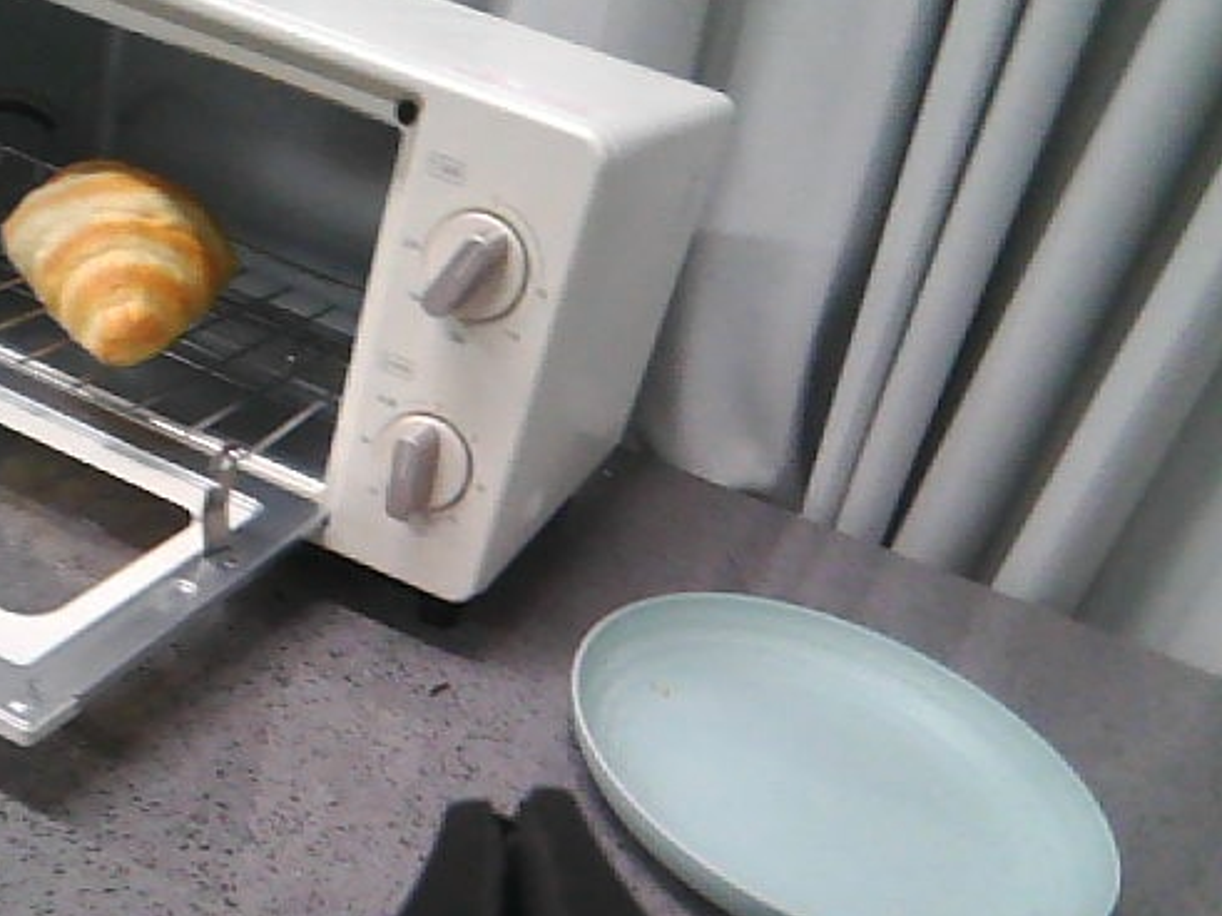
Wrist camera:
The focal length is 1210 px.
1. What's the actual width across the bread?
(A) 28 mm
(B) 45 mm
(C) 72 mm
C
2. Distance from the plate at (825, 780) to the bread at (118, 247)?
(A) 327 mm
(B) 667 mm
A
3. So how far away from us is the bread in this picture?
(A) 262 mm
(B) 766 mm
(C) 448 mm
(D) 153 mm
C
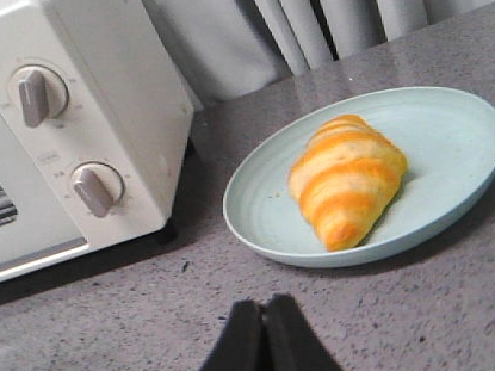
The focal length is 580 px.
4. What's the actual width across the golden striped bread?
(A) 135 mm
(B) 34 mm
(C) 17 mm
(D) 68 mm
D
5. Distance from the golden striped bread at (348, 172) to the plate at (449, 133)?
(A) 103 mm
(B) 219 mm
A
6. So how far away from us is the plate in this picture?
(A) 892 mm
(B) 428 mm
B
